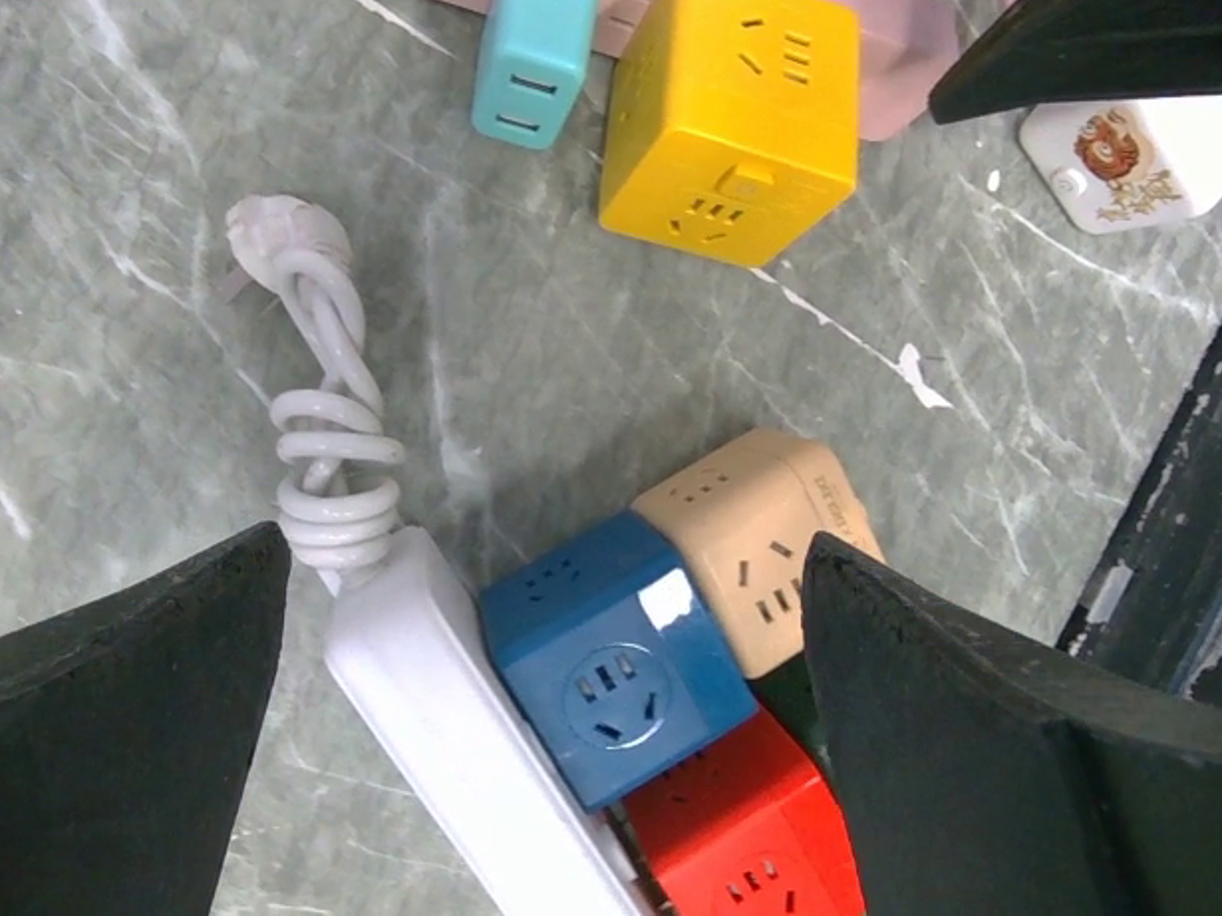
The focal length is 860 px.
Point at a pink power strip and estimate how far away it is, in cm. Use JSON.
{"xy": [907, 20], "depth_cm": 26.1}
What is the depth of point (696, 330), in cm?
30.6
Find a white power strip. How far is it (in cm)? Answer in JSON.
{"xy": [543, 855], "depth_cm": 22.2}
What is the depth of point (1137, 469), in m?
0.37
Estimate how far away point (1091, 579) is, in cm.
36.7
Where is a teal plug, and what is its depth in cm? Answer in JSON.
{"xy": [537, 36], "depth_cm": 22.2}
